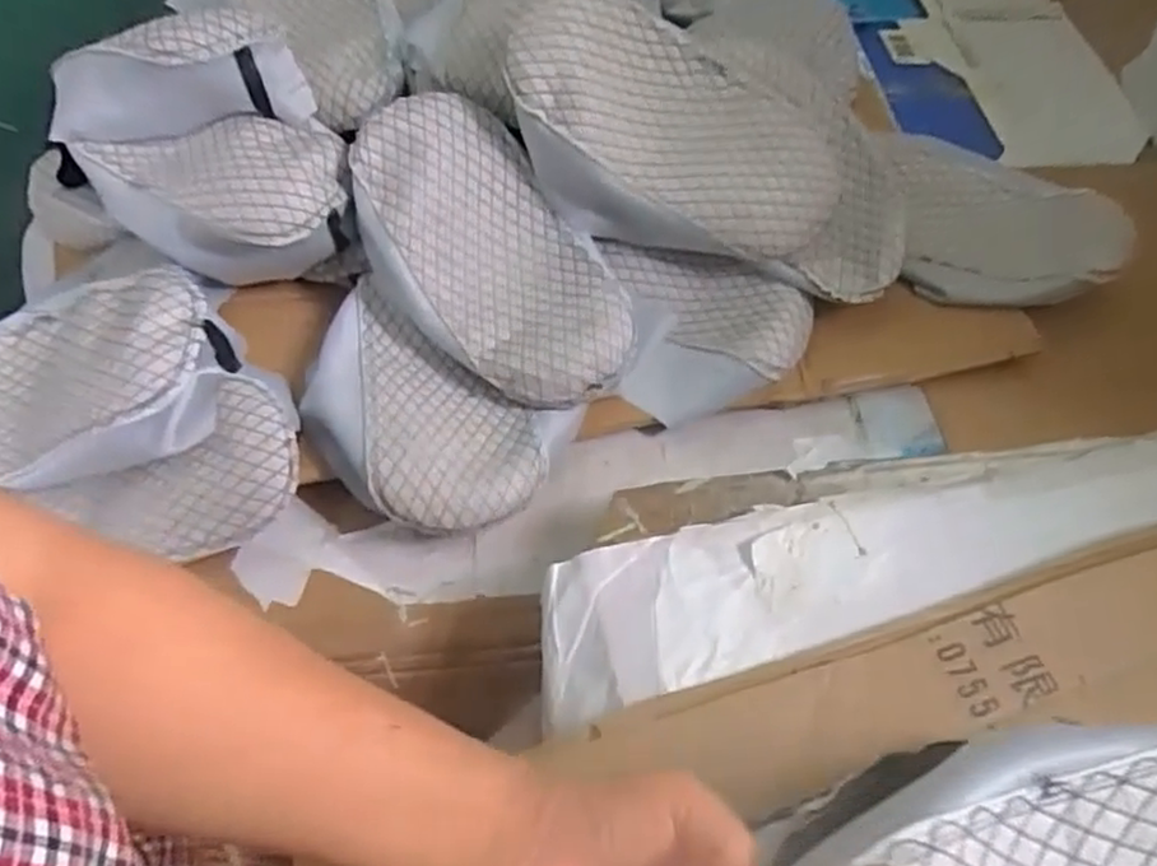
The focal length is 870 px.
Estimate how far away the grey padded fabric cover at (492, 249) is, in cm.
76.8
